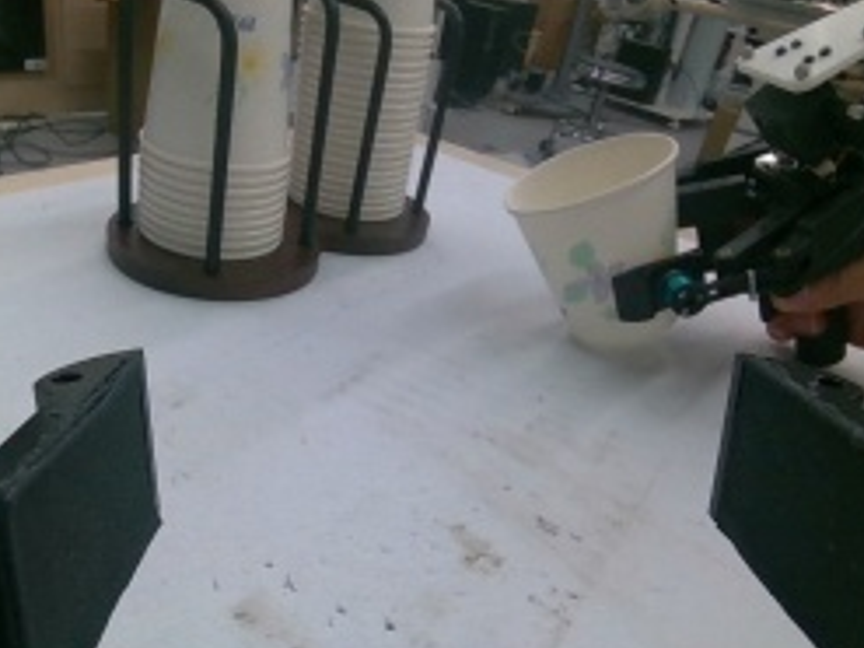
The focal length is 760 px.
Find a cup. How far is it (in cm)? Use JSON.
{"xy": [592, 204], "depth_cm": 32.7}
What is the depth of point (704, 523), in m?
0.273
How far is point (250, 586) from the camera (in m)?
0.213
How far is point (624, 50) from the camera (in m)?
4.091
